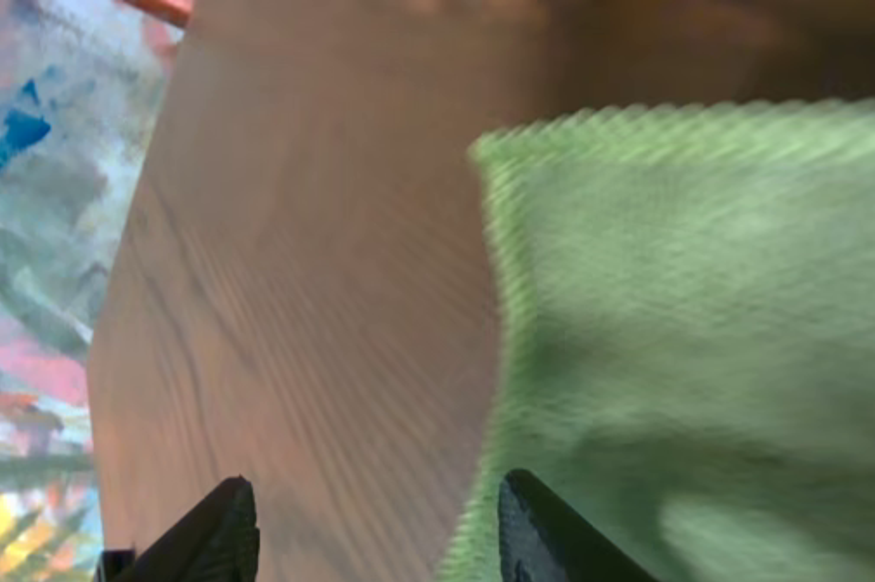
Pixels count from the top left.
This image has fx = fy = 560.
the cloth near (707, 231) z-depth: 102 mm.
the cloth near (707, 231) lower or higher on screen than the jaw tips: Higher.
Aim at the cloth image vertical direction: Up.
